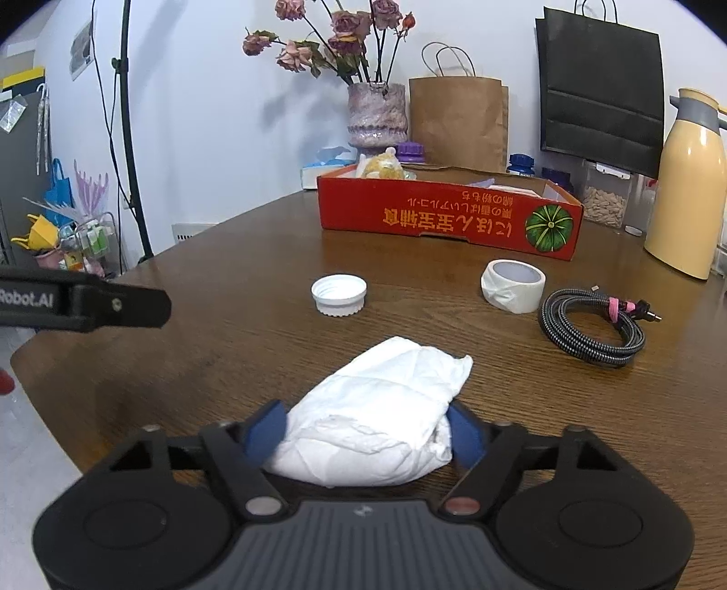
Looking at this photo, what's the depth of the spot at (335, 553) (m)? roughly 0.044 meters
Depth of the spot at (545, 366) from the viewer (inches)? roughly 7.6 inches
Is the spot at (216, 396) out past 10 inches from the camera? no
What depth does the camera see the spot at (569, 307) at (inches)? roughly 9.8 inches
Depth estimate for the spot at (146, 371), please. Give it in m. roughly 0.194 meters
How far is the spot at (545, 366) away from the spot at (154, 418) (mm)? roughly 240 millimeters
